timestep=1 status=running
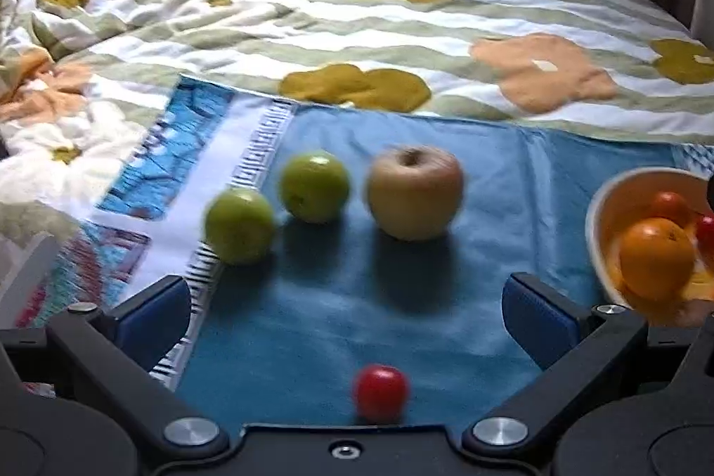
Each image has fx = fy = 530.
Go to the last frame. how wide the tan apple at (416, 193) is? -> The tan apple at (416, 193) is roughly 7.0 cm across.
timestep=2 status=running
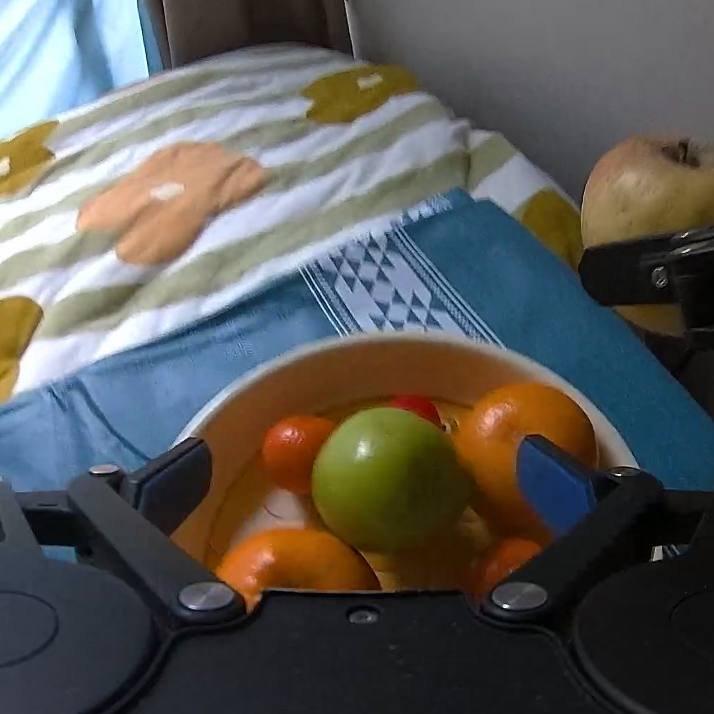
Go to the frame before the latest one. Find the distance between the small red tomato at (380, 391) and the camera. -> The small red tomato at (380, 391) appears at a camera distance of 27.3 cm.
